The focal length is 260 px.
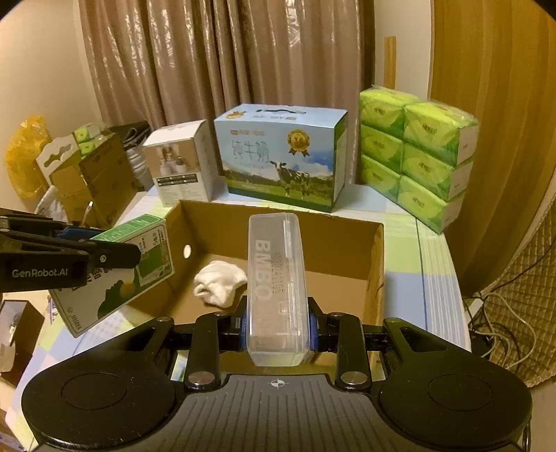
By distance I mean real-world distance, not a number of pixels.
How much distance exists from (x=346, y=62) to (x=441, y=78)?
86.8cm

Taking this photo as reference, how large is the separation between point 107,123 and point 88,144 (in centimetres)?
58.1

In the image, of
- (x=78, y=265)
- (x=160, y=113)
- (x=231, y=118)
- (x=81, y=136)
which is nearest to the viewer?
(x=78, y=265)

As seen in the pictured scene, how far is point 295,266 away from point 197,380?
75mm

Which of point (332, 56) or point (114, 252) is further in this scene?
point (332, 56)

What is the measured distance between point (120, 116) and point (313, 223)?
6.208ft

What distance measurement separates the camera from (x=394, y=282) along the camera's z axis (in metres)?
0.43

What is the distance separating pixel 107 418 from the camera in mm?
36

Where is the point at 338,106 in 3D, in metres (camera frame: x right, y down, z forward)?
(0.328, -0.744, 1.274)

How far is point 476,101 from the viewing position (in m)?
0.41

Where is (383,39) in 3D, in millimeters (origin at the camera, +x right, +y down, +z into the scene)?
(428, -827, 764)

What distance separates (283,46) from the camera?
3.464 ft

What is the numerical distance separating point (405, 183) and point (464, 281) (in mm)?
583

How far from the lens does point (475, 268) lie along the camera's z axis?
2.472ft

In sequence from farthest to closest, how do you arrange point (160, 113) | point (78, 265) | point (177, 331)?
point (160, 113), point (78, 265), point (177, 331)

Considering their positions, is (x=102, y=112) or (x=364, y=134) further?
(x=102, y=112)

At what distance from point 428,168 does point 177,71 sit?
1.45 metres

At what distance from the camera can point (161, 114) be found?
4.565 feet

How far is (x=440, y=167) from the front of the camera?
0.41m

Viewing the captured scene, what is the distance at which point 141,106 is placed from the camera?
4.573 ft

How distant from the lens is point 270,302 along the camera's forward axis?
4.36 inches

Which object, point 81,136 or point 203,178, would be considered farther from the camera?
point 81,136

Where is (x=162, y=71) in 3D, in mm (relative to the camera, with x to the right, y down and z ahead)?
(-695, -1011, 1190)
